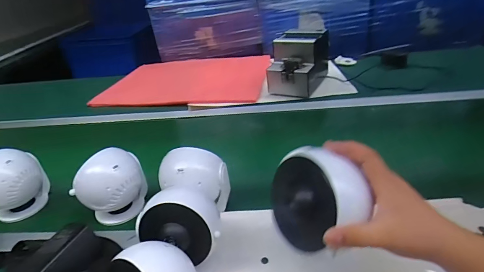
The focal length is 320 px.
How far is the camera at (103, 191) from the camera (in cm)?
55.7
